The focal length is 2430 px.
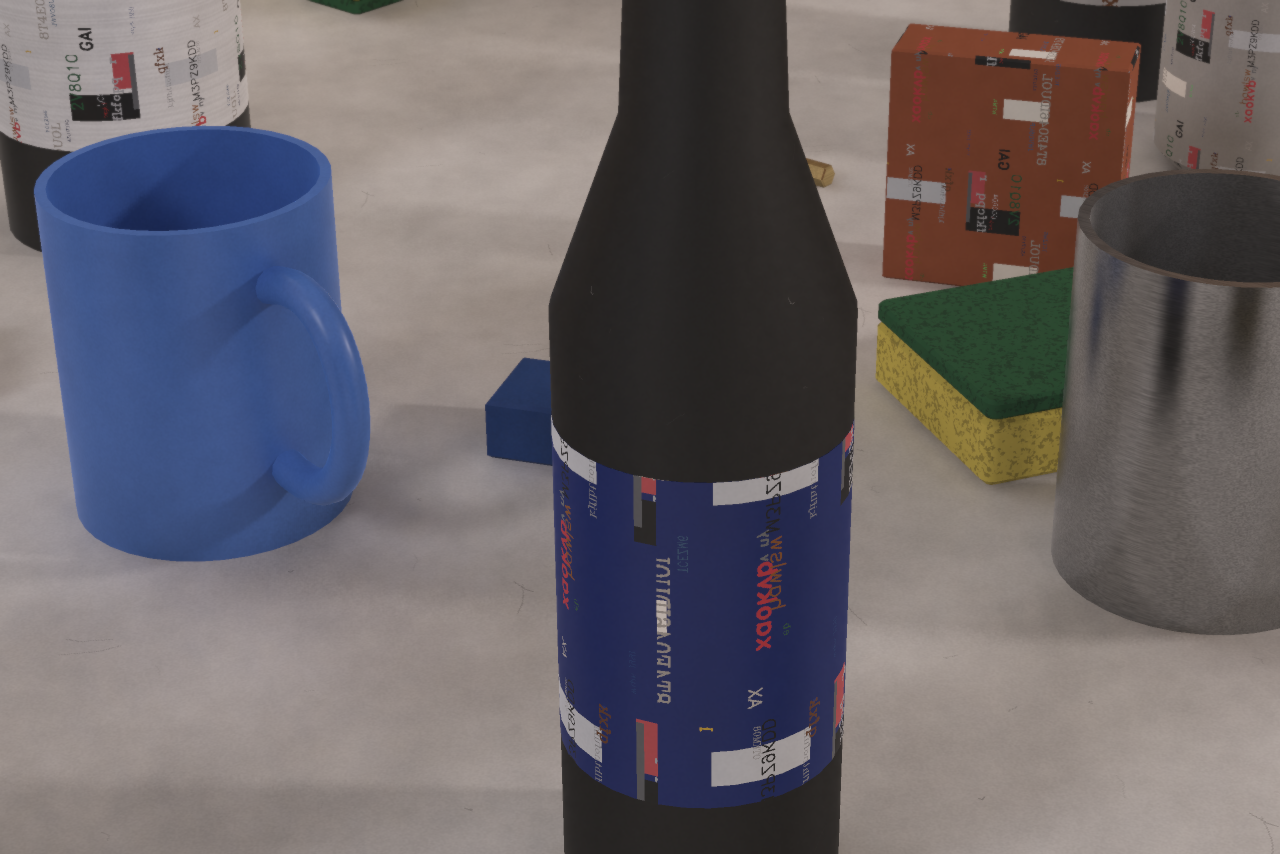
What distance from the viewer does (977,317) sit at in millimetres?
724

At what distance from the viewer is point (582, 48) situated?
1.029 metres

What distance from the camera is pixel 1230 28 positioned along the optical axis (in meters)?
0.854

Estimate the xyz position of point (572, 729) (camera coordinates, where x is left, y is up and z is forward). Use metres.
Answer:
(0.014, -0.062, 0.502)

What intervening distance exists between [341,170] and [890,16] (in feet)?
0.928

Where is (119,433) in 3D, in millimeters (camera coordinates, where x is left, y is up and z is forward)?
(138, -2, 642)

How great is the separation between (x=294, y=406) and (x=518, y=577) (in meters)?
0.075

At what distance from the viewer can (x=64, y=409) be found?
66.1cm

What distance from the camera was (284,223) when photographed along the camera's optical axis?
24.61 inches

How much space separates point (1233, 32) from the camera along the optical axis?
2.803ft

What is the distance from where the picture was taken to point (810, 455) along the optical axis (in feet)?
1.513

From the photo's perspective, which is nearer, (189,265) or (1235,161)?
(189,265)

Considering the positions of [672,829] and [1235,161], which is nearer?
[672,829]

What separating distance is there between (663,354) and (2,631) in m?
0.256

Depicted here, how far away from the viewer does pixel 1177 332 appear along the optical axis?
23.02 inches

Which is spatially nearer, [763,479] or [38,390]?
[763,479]

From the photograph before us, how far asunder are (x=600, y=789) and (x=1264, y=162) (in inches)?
18.51
